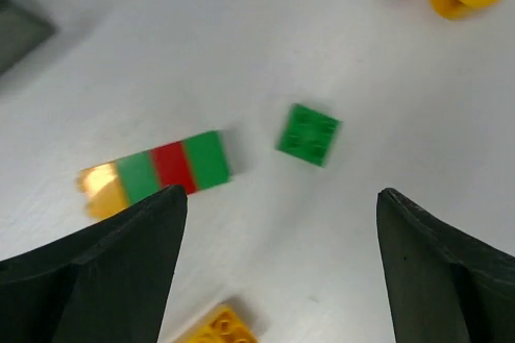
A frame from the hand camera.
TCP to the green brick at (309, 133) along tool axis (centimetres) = 8.5
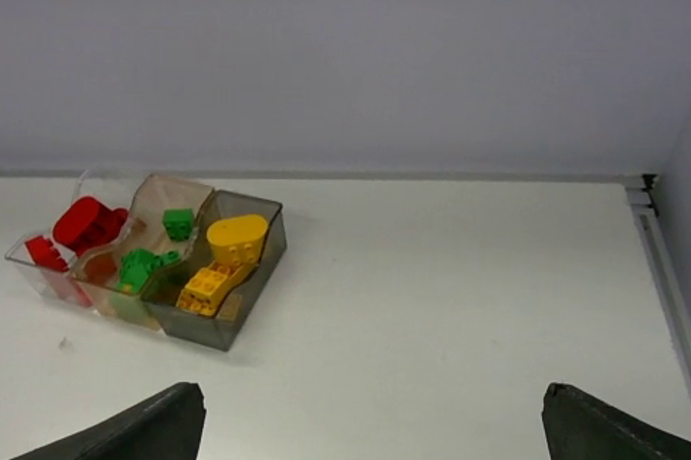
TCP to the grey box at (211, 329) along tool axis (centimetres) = 26.4
